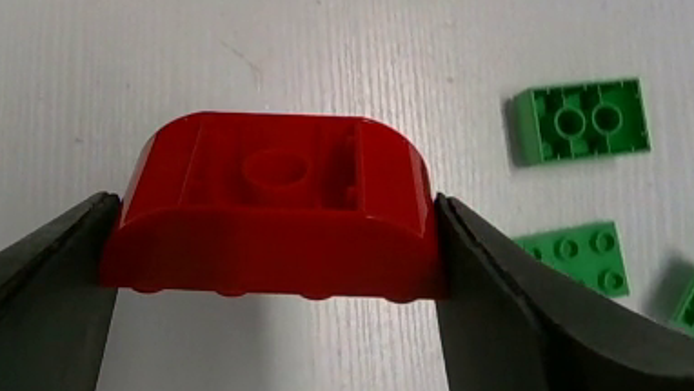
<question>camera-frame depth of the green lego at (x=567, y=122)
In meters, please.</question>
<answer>About 0.297 m</answer>
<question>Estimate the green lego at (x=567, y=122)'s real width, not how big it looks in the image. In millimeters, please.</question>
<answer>About 30 mm</answer>
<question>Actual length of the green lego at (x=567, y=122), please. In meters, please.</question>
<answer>About 0.052 m</answer>
